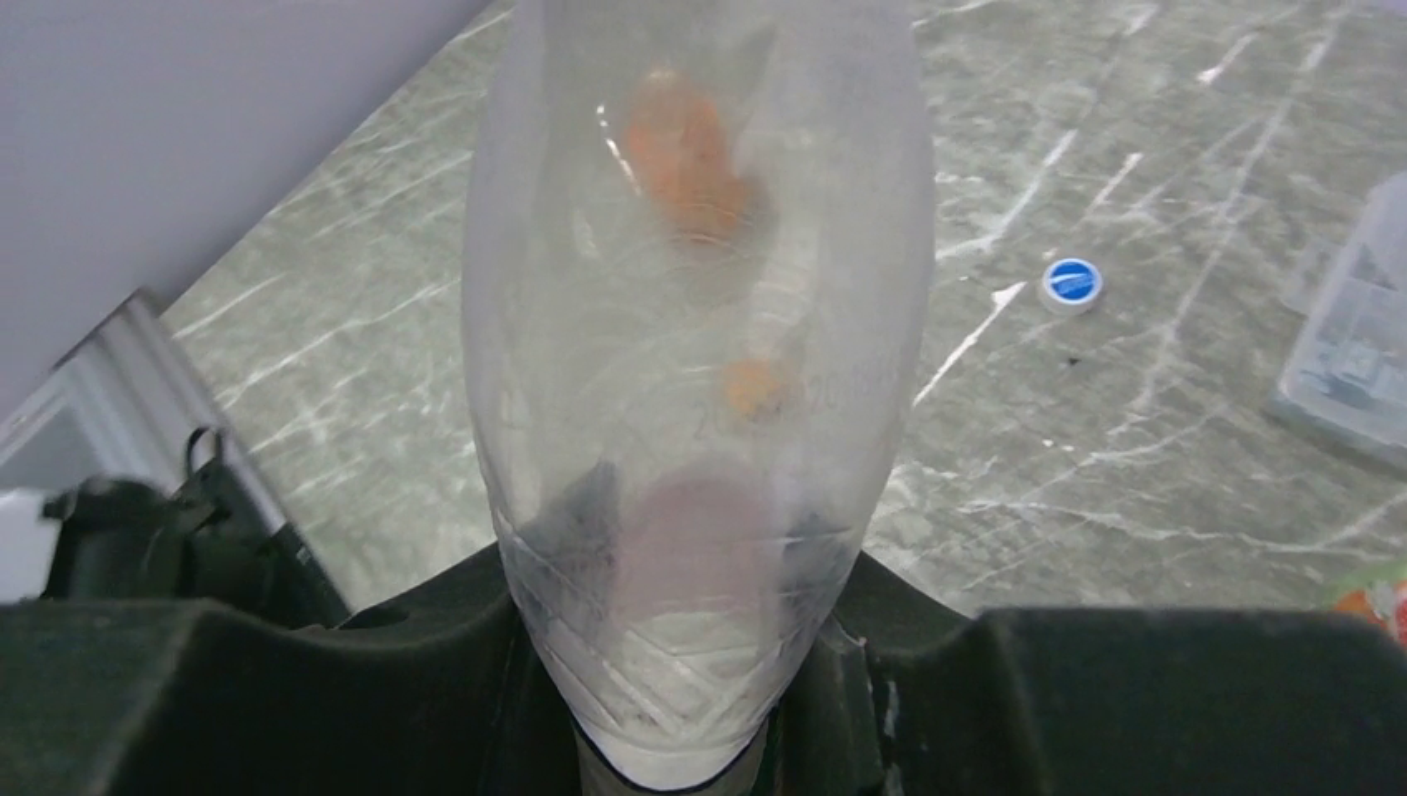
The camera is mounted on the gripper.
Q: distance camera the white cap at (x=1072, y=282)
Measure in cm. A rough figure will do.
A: 41 cm
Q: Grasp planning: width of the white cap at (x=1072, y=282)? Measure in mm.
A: 33 mm
